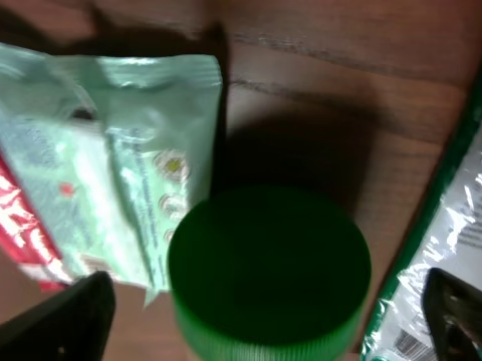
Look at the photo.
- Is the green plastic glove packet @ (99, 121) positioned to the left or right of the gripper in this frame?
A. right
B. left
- B
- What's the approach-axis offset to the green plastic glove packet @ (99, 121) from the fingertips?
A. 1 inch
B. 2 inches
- A
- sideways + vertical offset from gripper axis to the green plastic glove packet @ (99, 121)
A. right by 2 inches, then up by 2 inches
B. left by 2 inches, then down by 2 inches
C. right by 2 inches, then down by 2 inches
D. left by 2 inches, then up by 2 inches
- D
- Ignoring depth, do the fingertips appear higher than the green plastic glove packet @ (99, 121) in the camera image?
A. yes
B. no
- B
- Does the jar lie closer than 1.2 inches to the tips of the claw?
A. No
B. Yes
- B
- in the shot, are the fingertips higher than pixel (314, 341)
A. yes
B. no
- A
